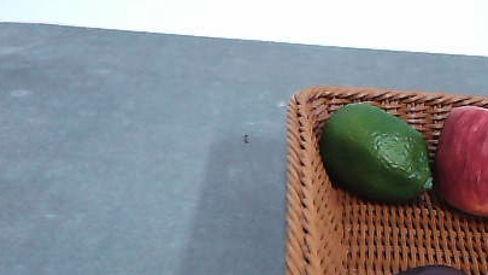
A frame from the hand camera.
how big is the green fruit at pixel (374, 154) lengthwise
A rough figure will do. Use a full sentence.
Answer: Based on the photo, the length of the green fruit at pixel (374, 154) is estimated at 80mm.
How far are the green fruit at pixel (374, 154) and the basket at pixel (346, 243) from each other? A rough figure will do. Use a full sentence.
Answer: The direct distance between the green fruit at pixel (374, 154) and the basket at pixel (346, 243) works out to 59mm.
What's the actual width across the green fruit at pixel (374, 154)? A rough figure will do. Tell me briefly.
Answer: The green fruit at pixel (374, 154) has a width of 57mm.
